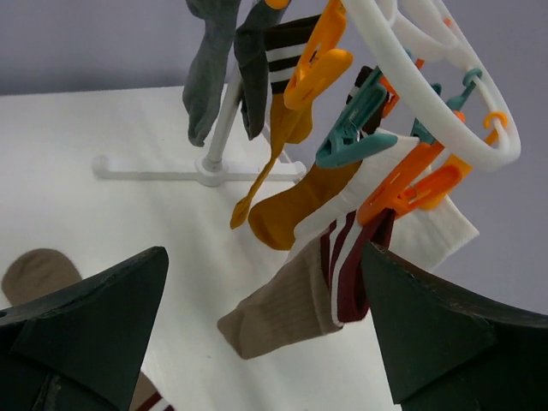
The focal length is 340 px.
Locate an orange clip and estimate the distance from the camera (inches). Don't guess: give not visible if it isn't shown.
column 402, row 189, 7.2 inches
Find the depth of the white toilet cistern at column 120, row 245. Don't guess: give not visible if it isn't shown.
not visible
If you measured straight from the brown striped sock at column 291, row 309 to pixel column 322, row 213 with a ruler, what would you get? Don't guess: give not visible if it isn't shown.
4.1 inches
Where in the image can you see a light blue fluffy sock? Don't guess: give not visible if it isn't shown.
not visible
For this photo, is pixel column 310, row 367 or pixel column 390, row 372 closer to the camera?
pixel column 390, row 372
